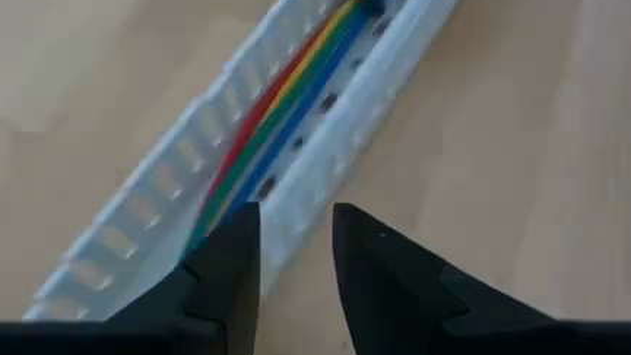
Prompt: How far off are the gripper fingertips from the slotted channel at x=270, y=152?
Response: About 10.3 cm.

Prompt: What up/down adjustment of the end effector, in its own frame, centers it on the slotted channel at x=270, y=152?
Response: 2.2 cm down.

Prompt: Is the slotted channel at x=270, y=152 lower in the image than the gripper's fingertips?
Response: No.

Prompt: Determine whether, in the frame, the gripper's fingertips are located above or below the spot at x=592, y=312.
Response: Above.

